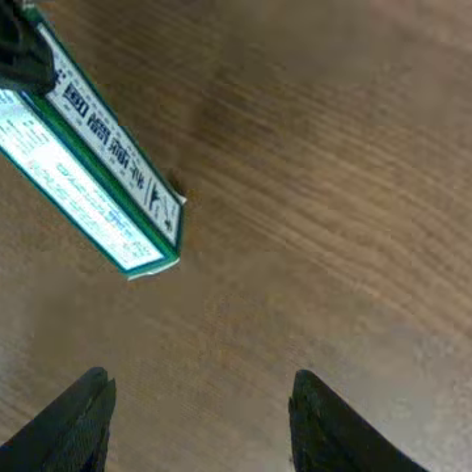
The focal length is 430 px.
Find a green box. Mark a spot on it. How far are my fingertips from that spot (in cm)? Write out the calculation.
Where the fingertips would meet: pixel (197, 391), depth ≈ 9.5 cm
Green box: pixel (58, 133), depth ≈ 12.5 cm
Ahead = object depth − fingertip depth = 12.5 − 9.5 = 3.0 cm
Right of the fingertips ≈ -4.1 cm
Down from the fingertips ≈ -6.5 cm
Distance = √(ahead² + right² + down²) = √(3.0² + (-4.1)² + (-6.5)²) = 8.2 cm
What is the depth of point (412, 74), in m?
0.178
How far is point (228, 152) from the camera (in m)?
0.191
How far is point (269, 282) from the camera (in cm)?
18.5
